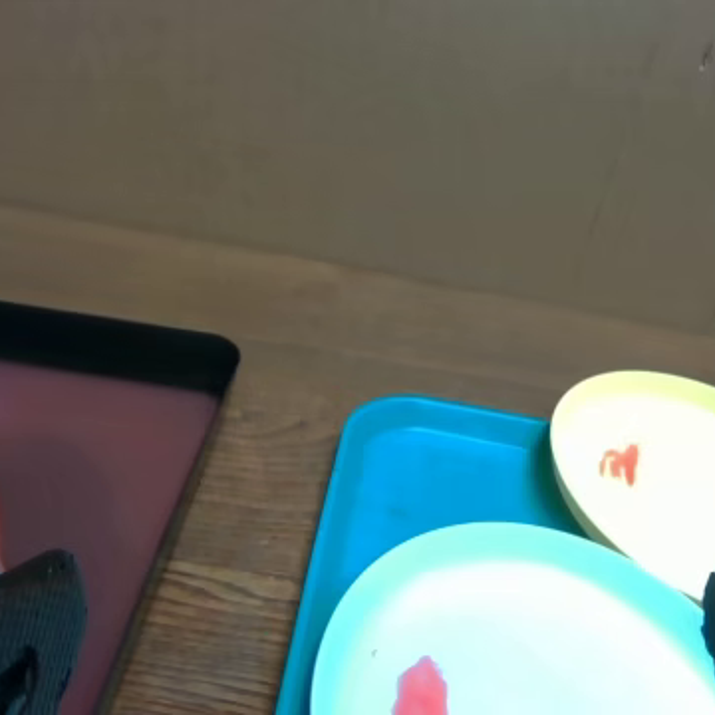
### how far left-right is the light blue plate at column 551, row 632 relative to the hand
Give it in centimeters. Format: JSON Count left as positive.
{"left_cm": -7}

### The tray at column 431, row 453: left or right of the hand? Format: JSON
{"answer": "right"}

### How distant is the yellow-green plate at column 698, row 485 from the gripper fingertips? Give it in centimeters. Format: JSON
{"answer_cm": 35}

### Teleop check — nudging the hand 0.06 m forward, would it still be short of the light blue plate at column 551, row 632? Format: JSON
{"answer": true}

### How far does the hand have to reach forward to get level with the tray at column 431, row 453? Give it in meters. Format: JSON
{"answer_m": 0.25}

